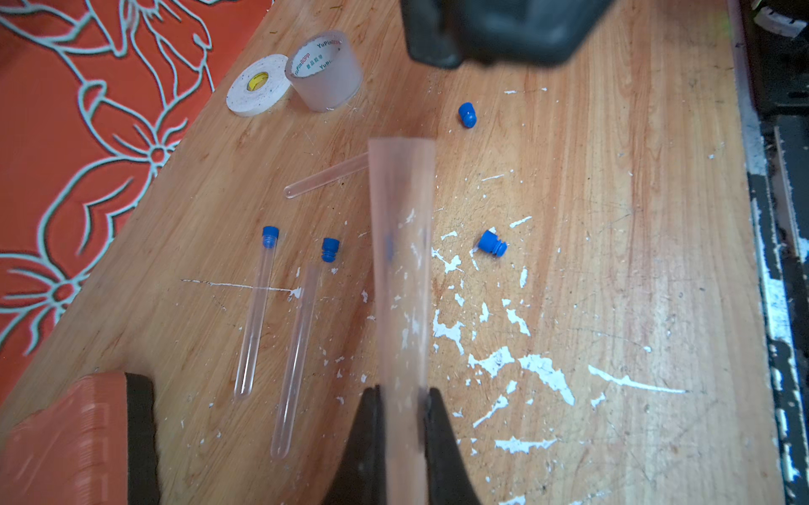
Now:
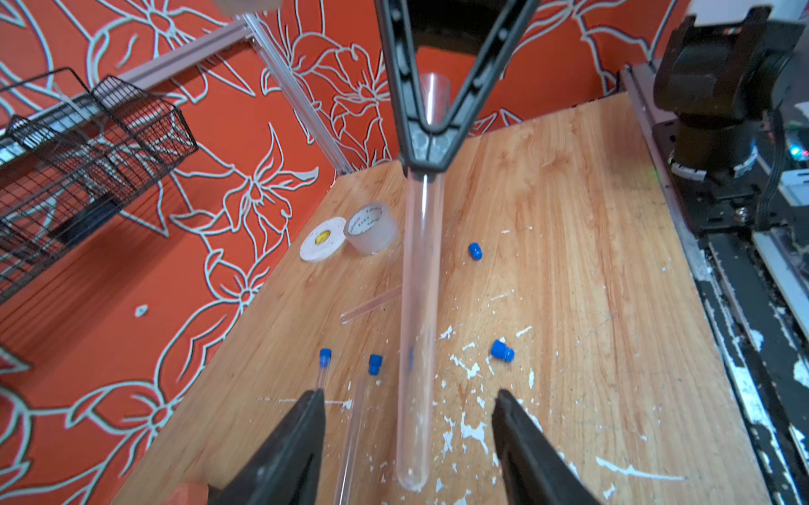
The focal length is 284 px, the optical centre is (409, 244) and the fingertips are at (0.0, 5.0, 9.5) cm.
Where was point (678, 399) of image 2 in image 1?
[696, 310]
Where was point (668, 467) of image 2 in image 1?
[668, 380]
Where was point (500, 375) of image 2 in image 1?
[486, 271]
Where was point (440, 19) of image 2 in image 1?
out of view
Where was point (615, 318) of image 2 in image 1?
[638, 213]
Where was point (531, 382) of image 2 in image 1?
[522, 282]
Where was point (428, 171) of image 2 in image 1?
out of view
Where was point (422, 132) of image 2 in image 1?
out of view
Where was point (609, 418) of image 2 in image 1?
[610, 326]
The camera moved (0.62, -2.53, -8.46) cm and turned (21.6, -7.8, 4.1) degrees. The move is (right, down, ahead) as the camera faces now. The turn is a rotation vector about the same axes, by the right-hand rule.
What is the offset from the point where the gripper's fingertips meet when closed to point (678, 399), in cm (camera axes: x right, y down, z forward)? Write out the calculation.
Same point in image 1: (696, 310)
Lens distortion: small
Without the rotation = (696, 310) rotated by (-21.6, 7.8, -4.1) degrees = (868, 435)
Parallax in x = 868 - 678 = 190 px
Pixels from centre = 868 - 409 = 459 px
Depth = (focal length · move right - pixels from centre · move ahead) / parallax = (284 · 0.62 - 459 · (-8.46)) / 190 = (176.08 - (-3883.14)) / 190 = 4059.22 / 190 = 21.4 cm
Right of the camera ≈ 20.3 cm
Down from the camera ≈ 11.0 cm
From the fingertips = (right, down, depth) - fingertips = (20.3, 11.0, 21.4) - (0.0, 5.0, 9.5) = (20.3, 6.0, 11.9) cm
Is that point where the fingertips would close? no
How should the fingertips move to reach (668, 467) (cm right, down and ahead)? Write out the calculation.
Same point in image 1: (668, 380)
Lens distortion: small
Without the rotation = (668, 380) rotated by (-21.6, 7.8, -4.1) degrees = (887, 566)
Parallax in x = 887 - 668 = 219 px
Pixels from centre = 887 - 409 = 478 px
Depth = (focal length · move right - pixels from centre · move ahead) / parallax = (284 · 0.62 - 478 · (-8.46)) / 219 = (176.08 - (-4043.88)) / 219 = 4219.96 / 219 = 19.3 cm
Right of the camera ≈ 17.6 cm
Down from the camera ≈ 14.3 cm
From the fingertips = (right, down, depth) - fingertips = (17.6, 14.3, 19.3) - (0.0, 5.0, 9.5) = (17.6, 9.3, 9.8) cm
Is that point where the fingertips would close? no
